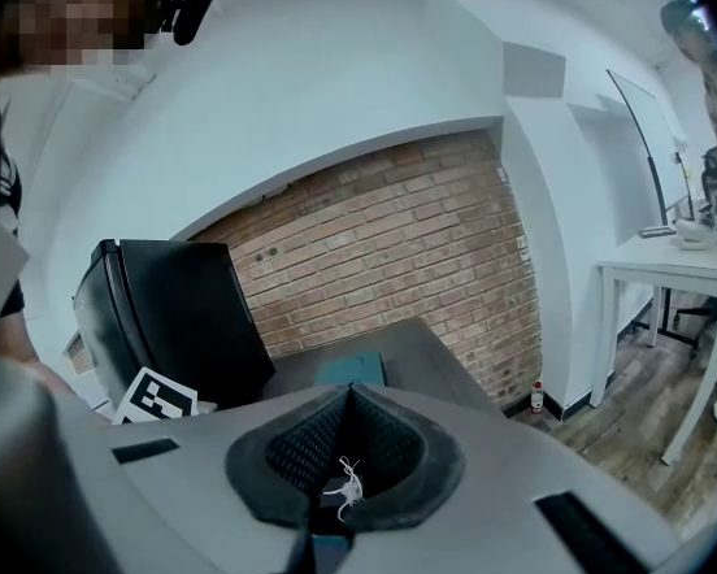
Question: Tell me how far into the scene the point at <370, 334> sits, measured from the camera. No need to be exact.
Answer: About 76 cm.

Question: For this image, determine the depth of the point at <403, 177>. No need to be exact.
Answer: About 71 cm.

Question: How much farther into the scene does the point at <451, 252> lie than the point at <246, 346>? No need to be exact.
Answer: About 22 cm.

